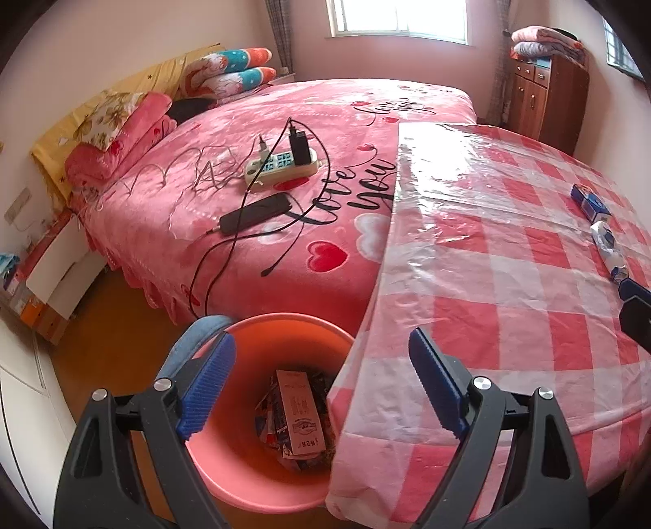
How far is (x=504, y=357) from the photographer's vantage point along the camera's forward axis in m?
0.135

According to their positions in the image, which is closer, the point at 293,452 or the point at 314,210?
the point at 293,452

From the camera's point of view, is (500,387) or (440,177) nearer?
(500,387)

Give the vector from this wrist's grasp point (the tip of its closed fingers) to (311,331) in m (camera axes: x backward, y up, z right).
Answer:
(-0.141, -0.038, -0.012)

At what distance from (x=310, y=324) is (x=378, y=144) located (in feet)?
1.653

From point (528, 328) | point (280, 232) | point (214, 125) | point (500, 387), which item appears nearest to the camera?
point (500, 387)

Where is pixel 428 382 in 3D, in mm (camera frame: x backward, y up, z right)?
(-86, -47, 43)

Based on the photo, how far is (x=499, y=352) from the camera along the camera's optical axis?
0.455 ft

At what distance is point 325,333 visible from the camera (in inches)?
10.16

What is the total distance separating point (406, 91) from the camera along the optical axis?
1014 millimetres

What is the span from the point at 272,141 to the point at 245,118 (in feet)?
1.433

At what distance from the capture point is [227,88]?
1.364m

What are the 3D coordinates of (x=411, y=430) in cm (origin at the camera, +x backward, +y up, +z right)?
(-12.0, -10.0, 5.4)

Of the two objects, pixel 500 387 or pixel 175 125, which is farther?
pixel 175 125

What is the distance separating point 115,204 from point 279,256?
2.616ft

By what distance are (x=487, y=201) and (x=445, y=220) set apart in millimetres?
77

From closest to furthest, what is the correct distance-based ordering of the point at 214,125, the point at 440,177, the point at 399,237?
the point at 399,237, the point at 440,177, the point at 214,125

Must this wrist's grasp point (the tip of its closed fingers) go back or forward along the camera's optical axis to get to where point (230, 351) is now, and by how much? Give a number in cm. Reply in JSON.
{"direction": "back", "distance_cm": 2.4}

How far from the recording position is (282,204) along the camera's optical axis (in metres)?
0.450

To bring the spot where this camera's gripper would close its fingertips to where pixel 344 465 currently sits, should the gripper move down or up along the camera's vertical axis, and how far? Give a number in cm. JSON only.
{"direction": "down", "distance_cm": 8.7}

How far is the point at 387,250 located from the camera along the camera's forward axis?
22.8cm

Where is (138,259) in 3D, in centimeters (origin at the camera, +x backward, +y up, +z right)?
(-53.2, 1.6, -48.6)

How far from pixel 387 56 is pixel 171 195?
8.142 feet

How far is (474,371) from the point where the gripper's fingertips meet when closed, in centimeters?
11.0

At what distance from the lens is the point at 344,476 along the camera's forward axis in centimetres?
11.1

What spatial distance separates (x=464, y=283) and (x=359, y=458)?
6.03 inches

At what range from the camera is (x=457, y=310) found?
16.7cm
